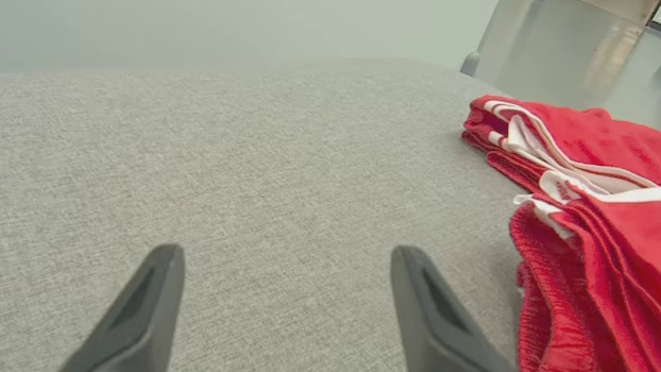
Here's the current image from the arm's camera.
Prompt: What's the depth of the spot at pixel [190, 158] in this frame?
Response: It's roughly 27.1 cm from the lens.

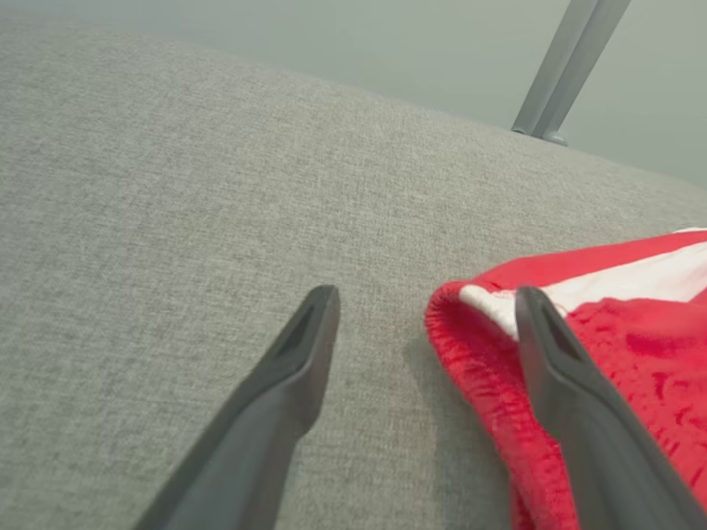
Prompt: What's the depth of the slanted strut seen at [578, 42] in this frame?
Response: It's roughly 48.1 cm from the lens.

